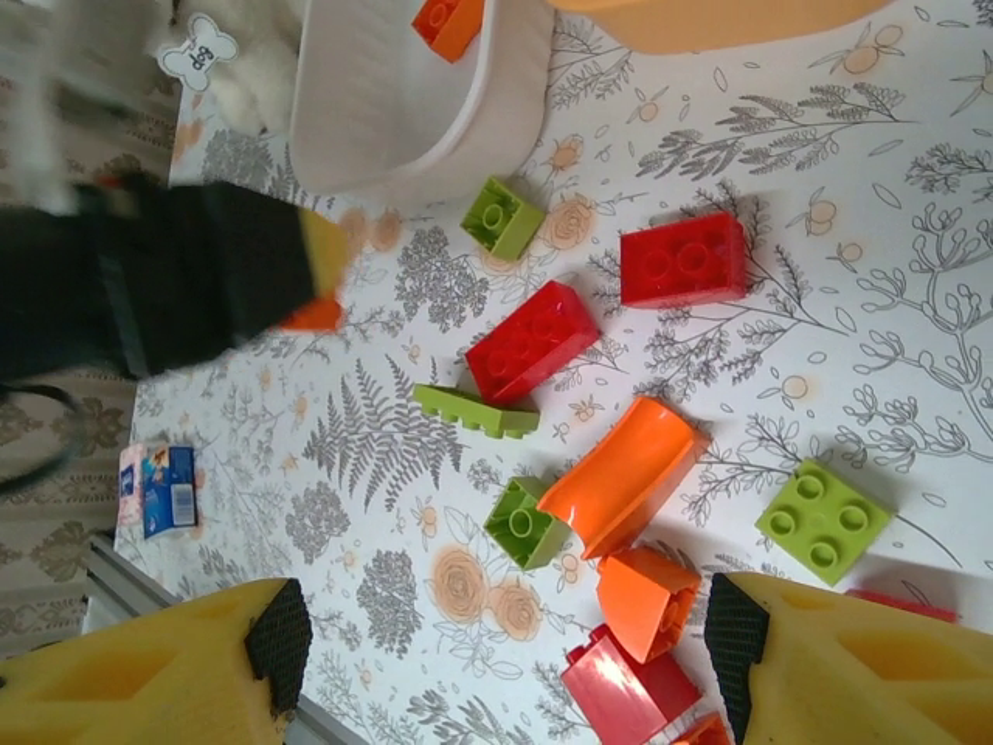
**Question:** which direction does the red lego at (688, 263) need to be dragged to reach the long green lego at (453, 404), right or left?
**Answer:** Left

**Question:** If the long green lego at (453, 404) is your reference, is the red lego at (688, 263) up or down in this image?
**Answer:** Up

